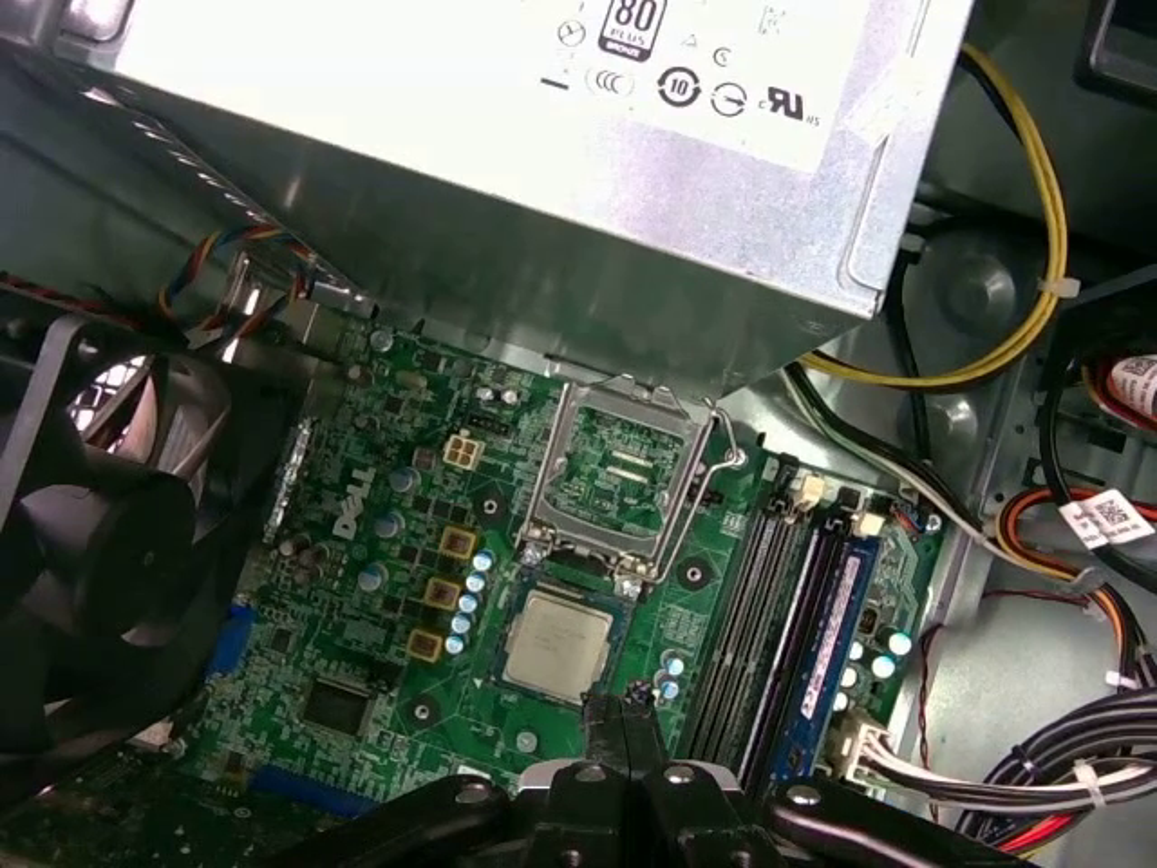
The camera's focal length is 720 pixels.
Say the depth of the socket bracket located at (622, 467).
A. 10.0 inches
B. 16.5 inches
A. 10.0 inches
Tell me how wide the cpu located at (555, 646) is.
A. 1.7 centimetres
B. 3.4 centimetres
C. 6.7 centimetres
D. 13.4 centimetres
B. 3.4 centimetres
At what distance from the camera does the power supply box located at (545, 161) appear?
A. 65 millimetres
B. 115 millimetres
B. 115 millimetres
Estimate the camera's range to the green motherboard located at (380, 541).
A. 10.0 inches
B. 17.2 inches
A. 10.0 inches
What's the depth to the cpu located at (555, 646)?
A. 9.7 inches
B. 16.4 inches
A. 9.7 inches
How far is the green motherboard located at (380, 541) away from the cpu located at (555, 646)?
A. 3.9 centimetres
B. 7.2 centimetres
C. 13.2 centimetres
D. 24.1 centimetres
B. 7.2 centimetres
